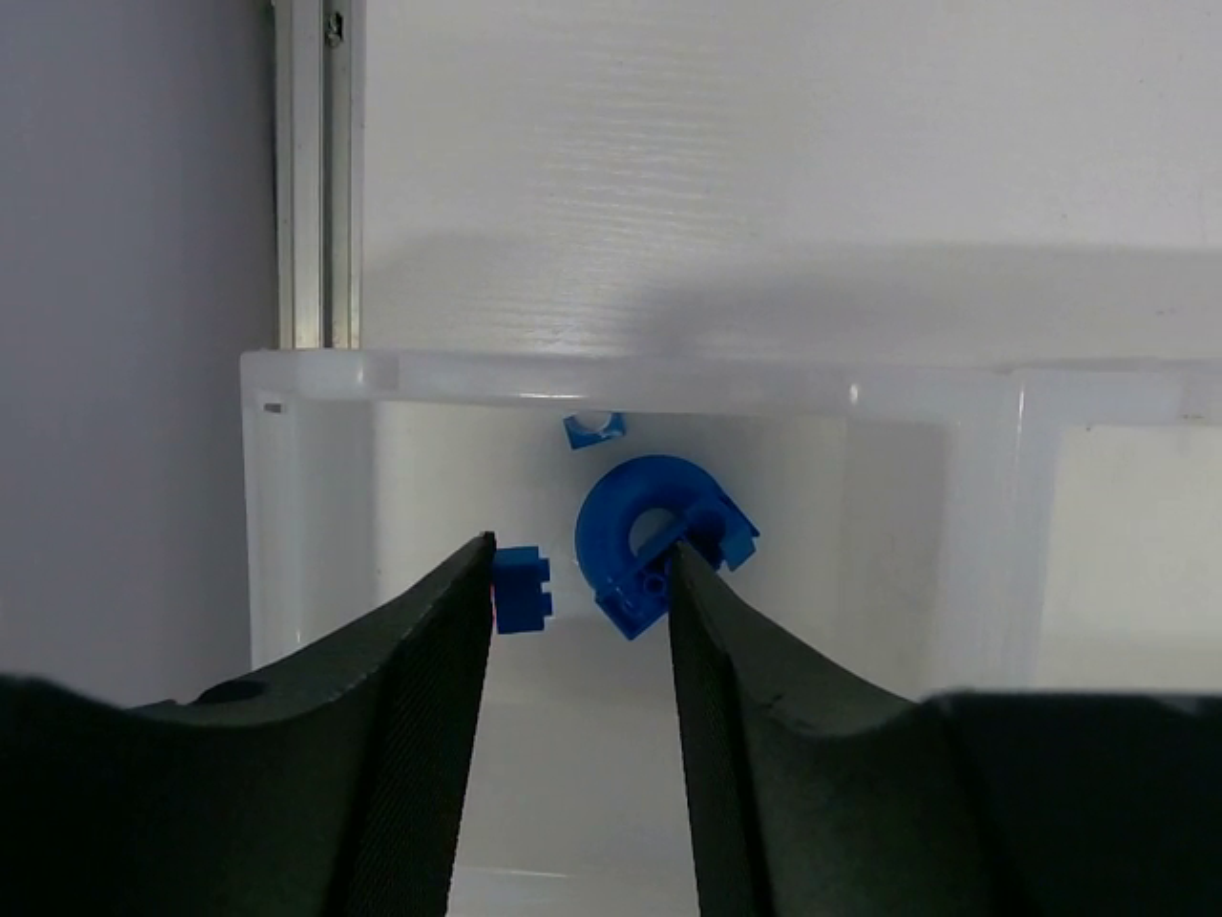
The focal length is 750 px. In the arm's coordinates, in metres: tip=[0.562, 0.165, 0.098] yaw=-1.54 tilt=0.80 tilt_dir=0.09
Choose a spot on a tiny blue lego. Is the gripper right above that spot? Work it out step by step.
Tiny blue lego: pixel (520, 572)
Spot straight below the gripper: (604, 504)
Gap right in the image ≈ -0.010 m
Gap up in the image ≈ -0.002 m
Image right, in the arm's axes = (cos(yaw), sin(yaw)) = (cos(-1.54), sin(-1.54)) = (0.031, -1.000)
Image up, in the arm's axes = (-sin(yaw), cos(yaw)) = (1.000, 0.031)
Move = gap right · image right + gap up · image up = -0.010 · (0.031, -1.000) + (-0.002) · (1.000, 0.031) = (-0.002, 0.010) m
Target = tip + move = (0.562, 0.165) + (-0.002, 0.010) = (0.560, 0.175) m
Distance to move = √((-0.002)² + 0.010²) = 0.010 m
Lined up (within 0.02 m)? 0.010 < 0.02, so yes
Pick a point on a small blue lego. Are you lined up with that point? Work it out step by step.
Small blue lego: pixel (583, 428)
Spot straight below the gripper: (604, 504)
Gap right in the image ≈ -0.007 m
Gap up in the image ≈ 0.021 m
Image right, in the arm's axes = (cos(yaw), sin(yaw)) = (cos(-1.54), sin(-1.54)) = (0.031, -1.000)
Image up, in the arm's axes = (-sin(yaw), cos(yaw)) = (1.000, 0.031)
Move = gap right · image right + gap up · image up = -0.007 · (0.031, -1.000) + 0.021 · (1.000, 0.031) = (0.021, 0.008) m
Target = tip + move = (0.562, 0.165) + (0.021, 0.008) = (0.583, 0.173) m
Distance to move = √(0.021² + 0.008²) = 0.022 m
Lined up (within 0.02 m)? 0.022 ≥ 0.02, so no
